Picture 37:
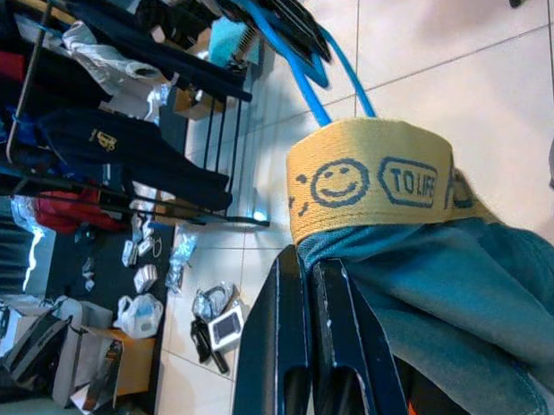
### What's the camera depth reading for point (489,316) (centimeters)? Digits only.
11.9

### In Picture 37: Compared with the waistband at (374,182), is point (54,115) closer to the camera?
No.

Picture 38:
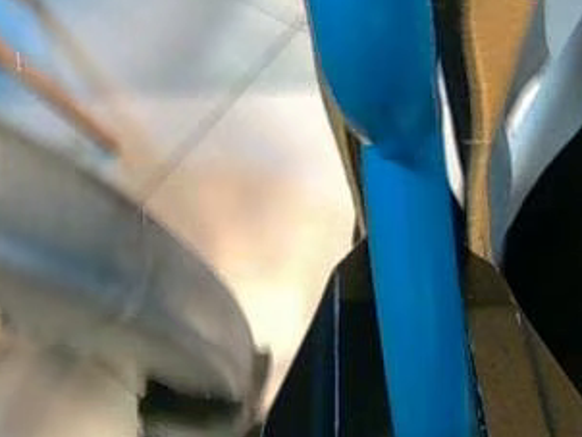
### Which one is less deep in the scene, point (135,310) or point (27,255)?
point (27,255)

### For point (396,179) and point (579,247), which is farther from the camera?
point (579,247)

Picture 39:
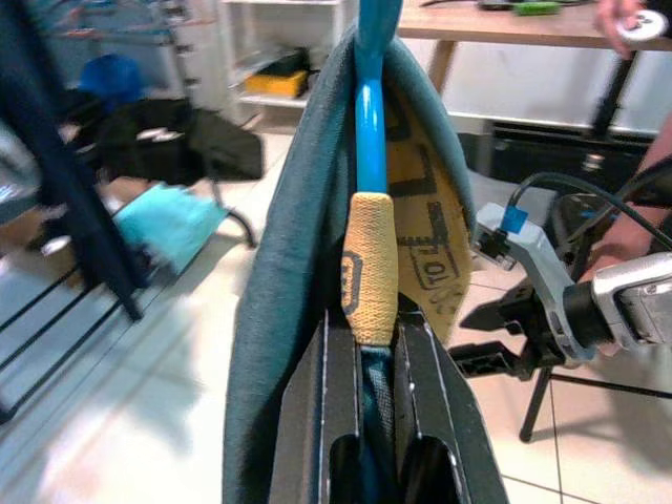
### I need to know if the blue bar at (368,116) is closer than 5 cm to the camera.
No.

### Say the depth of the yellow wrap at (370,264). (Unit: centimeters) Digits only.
8.7

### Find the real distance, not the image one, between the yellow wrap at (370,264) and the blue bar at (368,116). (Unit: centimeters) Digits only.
3.7

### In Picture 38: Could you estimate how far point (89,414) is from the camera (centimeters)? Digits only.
103.3

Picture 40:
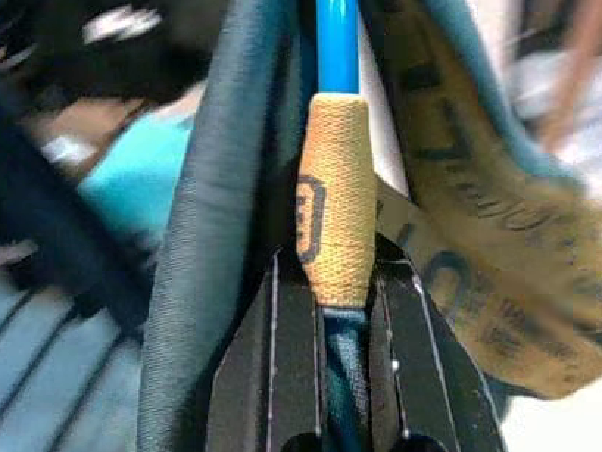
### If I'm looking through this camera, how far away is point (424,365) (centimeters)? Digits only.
7.5

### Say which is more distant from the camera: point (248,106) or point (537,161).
point (537,161)

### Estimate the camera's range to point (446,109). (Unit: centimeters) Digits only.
12.8

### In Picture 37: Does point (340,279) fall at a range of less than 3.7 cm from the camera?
No.

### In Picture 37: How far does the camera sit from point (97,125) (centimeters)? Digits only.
117.1

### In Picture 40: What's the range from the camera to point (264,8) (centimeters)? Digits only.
9.7

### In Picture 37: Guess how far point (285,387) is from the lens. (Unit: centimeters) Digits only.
6.6

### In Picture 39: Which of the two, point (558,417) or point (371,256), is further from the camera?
point (558,417)

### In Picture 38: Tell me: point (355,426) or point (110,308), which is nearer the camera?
point (355,426)

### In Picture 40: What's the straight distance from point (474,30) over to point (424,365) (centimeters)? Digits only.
7.6

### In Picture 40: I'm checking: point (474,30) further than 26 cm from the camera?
No.

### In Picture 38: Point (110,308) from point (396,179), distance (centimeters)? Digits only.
42.7

